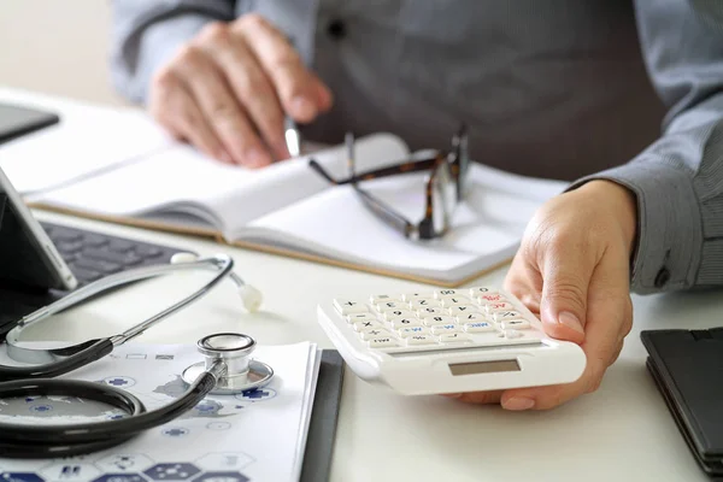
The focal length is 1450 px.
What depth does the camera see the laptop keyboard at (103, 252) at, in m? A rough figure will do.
Approx. 0.90 m.

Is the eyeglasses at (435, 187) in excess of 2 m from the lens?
No.

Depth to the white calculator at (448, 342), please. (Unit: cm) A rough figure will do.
Approx. 71 cm.

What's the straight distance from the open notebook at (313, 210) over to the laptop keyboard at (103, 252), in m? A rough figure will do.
Approx. 0.15 m.

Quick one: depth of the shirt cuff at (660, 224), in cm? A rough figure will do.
Approx. 85 cm.

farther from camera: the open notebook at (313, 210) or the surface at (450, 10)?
The surface at (450, 10).

